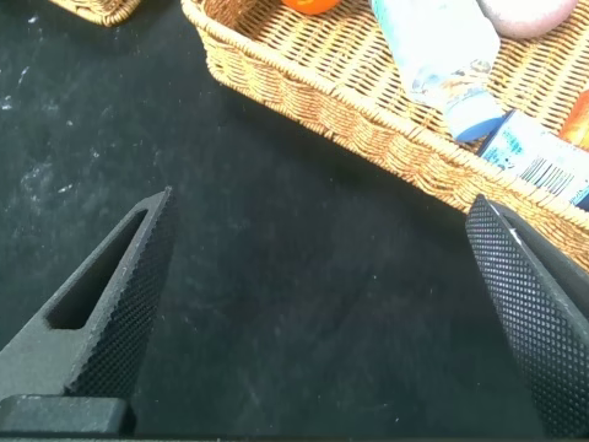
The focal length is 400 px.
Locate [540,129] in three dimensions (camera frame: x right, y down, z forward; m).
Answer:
(0.151, -0.056, 0.245)

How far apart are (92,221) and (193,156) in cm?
9.2

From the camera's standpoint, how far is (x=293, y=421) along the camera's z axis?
25.5 cm

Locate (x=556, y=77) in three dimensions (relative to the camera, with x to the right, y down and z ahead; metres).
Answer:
(0.201, -0.110, 0.305)

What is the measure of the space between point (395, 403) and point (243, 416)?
99 millimetres

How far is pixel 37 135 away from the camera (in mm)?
331

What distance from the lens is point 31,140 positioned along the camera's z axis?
0.330m

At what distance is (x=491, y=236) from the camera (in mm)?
112

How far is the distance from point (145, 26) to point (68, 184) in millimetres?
157

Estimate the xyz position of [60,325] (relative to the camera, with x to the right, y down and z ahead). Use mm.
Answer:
(-47, 21, 79)

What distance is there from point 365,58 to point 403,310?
0.198 metres

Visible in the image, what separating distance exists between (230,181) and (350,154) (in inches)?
3.70

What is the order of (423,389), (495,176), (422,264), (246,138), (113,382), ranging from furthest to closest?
1. (246,138)
2. (422,264)
3. (423,389)
4. (495,176)
5. (113,382)

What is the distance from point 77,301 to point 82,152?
0.920ft

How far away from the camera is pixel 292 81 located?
0.264 m

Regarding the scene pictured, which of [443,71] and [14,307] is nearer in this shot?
[443,71]

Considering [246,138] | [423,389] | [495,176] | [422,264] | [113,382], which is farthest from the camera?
[246,138]

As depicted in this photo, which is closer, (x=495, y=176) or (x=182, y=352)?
(x=495, y=176)

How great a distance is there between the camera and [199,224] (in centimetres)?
29.9

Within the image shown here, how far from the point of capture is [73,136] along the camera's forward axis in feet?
1.076

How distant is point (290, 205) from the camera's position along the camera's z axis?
0.297m

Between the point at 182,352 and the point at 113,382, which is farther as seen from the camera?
the point at 182,352

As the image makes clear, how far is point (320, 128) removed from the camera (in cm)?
30.2
